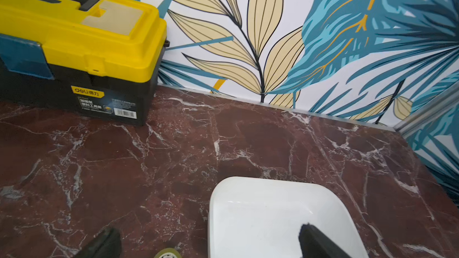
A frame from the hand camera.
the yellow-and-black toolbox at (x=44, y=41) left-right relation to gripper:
Left.
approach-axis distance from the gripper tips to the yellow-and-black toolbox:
8.8 inches.
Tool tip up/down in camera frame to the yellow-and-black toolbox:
Up.
